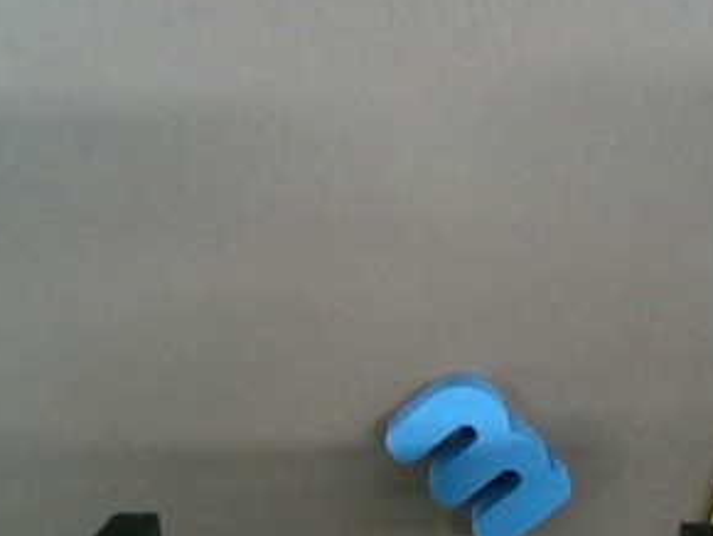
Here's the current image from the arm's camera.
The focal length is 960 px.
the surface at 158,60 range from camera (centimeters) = 19
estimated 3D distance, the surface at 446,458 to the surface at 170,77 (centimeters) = 10
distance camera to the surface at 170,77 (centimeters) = 19
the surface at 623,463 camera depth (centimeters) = 20
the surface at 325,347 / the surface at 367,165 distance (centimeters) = 4
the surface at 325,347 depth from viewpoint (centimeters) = 20
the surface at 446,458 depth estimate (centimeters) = 20
